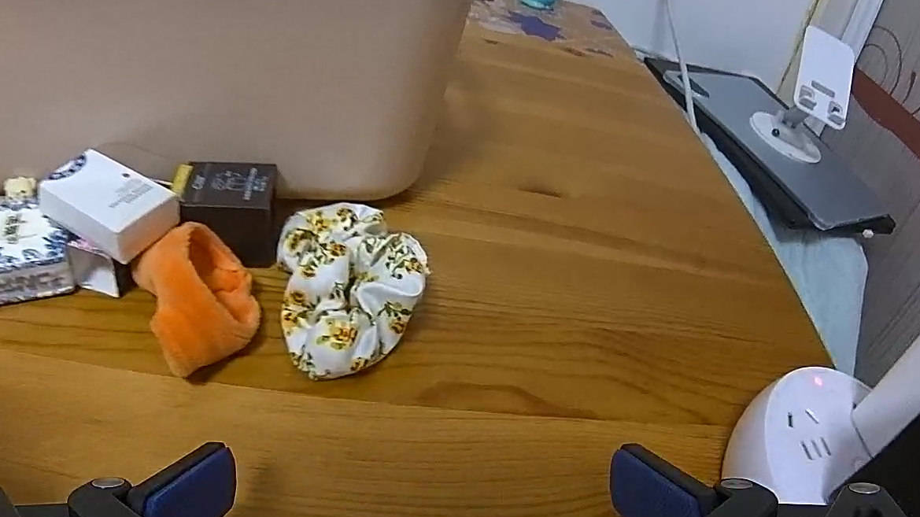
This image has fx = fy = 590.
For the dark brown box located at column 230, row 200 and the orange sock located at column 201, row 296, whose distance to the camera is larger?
The dark brown box
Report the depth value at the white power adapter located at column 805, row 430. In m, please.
0.186 meters
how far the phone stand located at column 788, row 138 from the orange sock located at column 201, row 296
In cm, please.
65.3 centimeters
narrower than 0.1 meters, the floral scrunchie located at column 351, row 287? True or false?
True
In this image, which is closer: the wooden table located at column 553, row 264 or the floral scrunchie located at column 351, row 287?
The floral scrunchie
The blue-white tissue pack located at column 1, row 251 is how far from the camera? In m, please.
0.187 meters
